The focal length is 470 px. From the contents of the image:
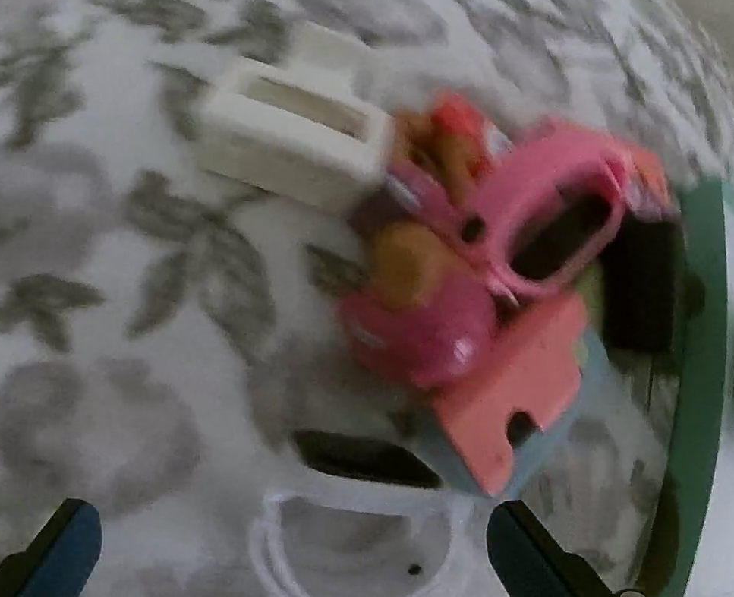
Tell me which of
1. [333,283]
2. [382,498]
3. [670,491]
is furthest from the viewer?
[670,491]

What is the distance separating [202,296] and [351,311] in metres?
0.044

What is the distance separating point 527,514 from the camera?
0.317 feet

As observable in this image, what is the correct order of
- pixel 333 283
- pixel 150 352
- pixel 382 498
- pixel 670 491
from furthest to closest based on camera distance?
pixel 670 491
pixel 333 283
pixel 150 352
pixel 382 498

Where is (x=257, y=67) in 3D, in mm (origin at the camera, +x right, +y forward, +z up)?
(-30, 128, 72)

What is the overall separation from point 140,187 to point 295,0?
0.109 meters

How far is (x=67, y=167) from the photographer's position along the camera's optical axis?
126 mm

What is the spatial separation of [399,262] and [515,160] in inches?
1.68

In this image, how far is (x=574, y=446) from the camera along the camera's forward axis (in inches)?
6.20

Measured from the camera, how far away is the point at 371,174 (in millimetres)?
123

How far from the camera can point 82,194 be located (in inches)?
4.93

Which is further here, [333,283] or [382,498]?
[333,283]

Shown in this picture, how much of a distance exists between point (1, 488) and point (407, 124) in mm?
168

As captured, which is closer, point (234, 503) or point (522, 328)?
point (234, 503)

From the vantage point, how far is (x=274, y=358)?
131 millimetres

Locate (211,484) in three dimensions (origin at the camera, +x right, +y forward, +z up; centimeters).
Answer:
(-4.3, 11.7, -5.2)

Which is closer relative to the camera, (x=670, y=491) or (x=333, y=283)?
(x=333, y=283)

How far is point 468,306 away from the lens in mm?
115

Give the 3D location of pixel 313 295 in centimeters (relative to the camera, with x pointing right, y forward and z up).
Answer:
(-1.6, 14.0, 0.1)

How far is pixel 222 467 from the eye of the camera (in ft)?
0.392

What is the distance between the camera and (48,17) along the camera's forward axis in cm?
13.6

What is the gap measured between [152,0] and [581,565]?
0.232 meters

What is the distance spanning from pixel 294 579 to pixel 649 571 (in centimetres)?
15.7
